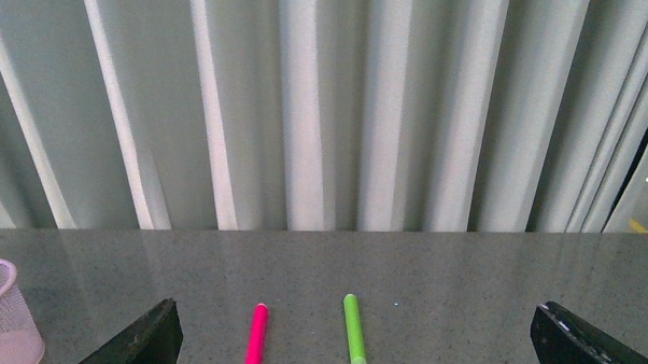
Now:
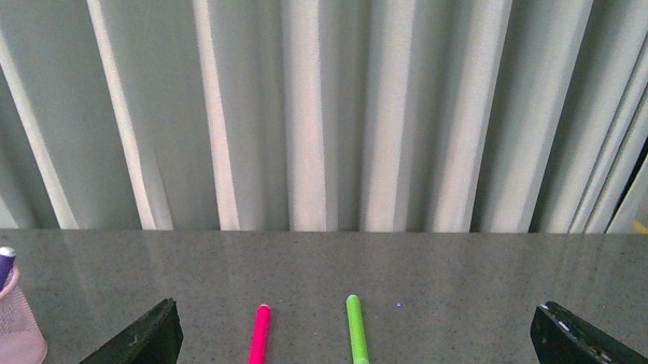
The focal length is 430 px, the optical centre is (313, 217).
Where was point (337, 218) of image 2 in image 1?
[335, 217]
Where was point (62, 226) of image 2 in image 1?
[60, 226]
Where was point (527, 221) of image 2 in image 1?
[525, 220]
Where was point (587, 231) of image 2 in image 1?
[583, 230]
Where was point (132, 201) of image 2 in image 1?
[130, 201]
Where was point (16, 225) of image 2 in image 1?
[14, 225]
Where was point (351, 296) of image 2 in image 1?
[348, 295]
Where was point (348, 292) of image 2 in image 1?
[345, 291]
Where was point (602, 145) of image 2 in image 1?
[598, 145]
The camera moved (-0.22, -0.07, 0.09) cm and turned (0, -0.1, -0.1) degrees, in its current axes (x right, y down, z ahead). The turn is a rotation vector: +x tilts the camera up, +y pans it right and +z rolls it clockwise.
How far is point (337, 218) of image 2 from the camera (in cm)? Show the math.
Same point in image 1: (335, 217)
Lens distortion: small
Without the rotation = (335, 217) rotated by (0, 0.1, 0.1) degrees = (336, 217)
Disparity in x = 336 - 337 = -1 px, too small to triangulate
Depth by eye ~ 68.4 cm
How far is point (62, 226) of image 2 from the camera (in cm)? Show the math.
Same point in image 1: (60, 226)
Lens distortion: small
Without the rotation = (60, 226) rotated by (0, 0.1, 0.1) degrees = (61, 226)
Disparity in x = 61 - 62 = -1 px, too small to triangulate
Depth by eye ~ 68.2 cm
